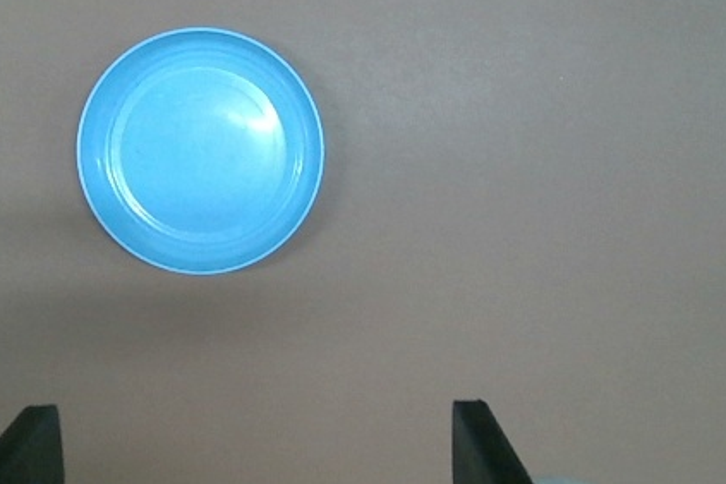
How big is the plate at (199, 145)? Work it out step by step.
Physical size ~ 19.8 cm
Edge pixels: (200, 28), (200, 273)
Apparent size = 273 - 28 = 245 px
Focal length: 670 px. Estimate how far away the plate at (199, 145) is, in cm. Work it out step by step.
Distance from the camera = focal length * physical size / apparent size = 670 * 19.8 / 245 = 54.1 cm
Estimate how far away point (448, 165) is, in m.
0.557
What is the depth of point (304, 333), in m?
0.561
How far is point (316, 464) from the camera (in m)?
0.566
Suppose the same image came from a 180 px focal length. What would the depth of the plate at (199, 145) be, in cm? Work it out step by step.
Distance from the camera = focal length * physical size / apparent size = 180 * 19.8 / 245 = 14.5 cm
